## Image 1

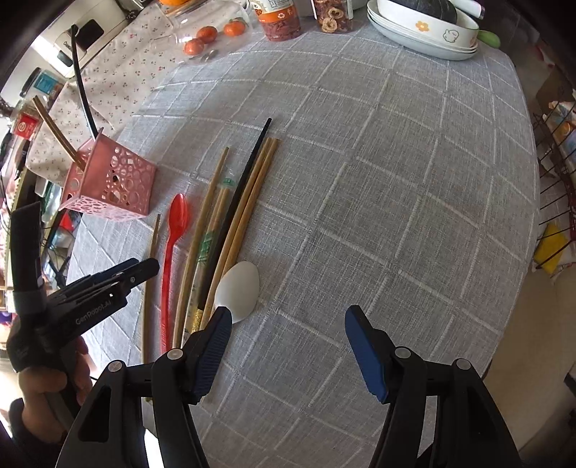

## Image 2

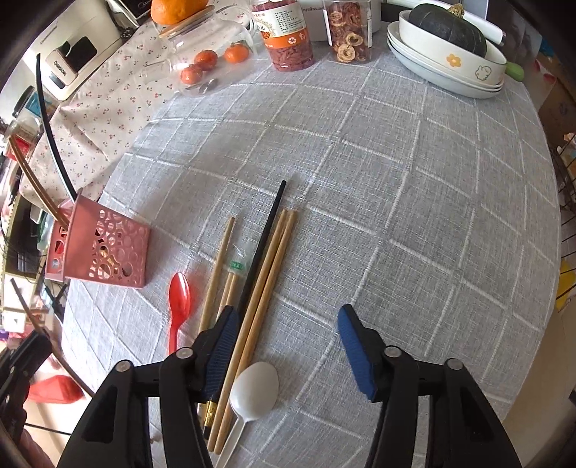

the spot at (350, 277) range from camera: 154 mm
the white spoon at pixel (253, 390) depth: 142 mm
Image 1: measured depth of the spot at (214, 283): 186 mm
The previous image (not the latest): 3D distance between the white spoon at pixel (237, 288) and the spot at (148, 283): 117 mm
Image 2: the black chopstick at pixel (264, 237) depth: 173 mm
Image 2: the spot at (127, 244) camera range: 175 mm
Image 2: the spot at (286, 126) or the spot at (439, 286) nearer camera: The spot at (439, 286)
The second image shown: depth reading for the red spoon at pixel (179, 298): 176 mm
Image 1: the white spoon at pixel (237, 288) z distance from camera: 178 mm
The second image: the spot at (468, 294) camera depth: 129 mm
